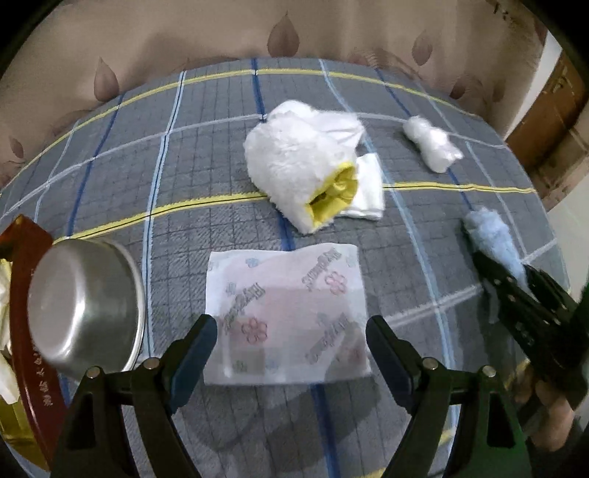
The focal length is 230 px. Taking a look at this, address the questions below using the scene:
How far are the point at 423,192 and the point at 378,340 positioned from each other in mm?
162

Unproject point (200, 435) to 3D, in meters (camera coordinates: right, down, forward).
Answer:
(-0.055, 0.112, 0.096)

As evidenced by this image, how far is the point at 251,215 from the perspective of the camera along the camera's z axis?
158mm

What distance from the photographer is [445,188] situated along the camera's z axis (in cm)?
19.3

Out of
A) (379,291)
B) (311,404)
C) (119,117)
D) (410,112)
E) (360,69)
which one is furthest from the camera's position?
(360,69)

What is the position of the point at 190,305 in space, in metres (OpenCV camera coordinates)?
(-0.063, 0.033, 0.130)

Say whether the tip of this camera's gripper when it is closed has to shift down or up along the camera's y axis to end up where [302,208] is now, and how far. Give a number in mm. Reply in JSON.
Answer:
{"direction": "up", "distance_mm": 60}

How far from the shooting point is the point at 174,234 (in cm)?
14.8

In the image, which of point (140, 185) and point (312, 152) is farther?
point (140, 185)

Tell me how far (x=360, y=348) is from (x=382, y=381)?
3.0 cm

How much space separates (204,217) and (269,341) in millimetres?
98

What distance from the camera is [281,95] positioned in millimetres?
225

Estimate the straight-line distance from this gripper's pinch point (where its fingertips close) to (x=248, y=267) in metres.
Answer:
0.037

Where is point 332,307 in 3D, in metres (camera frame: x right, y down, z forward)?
(0.024, 0.031, 0.125)

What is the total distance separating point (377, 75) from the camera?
272 millimetres

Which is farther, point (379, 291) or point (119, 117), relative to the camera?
point (119, 117)

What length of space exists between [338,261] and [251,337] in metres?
0.069

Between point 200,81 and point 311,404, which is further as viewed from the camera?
point 200,81

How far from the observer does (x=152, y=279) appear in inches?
5.30

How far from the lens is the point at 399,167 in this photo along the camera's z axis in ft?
0.638

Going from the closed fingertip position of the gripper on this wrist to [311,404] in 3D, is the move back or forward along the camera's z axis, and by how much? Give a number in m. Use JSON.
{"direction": "back", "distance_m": 0.020}

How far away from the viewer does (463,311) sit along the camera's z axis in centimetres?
14.2

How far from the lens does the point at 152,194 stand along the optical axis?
16.0cm

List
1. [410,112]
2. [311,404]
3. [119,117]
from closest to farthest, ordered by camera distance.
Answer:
1. [311,404]
2. [119,117]
3. [410,112]

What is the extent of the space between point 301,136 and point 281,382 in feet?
0.460

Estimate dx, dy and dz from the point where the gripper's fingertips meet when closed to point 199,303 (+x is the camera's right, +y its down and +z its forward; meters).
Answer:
(-0.057, -0.003, 0.000)

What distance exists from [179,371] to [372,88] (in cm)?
38.2
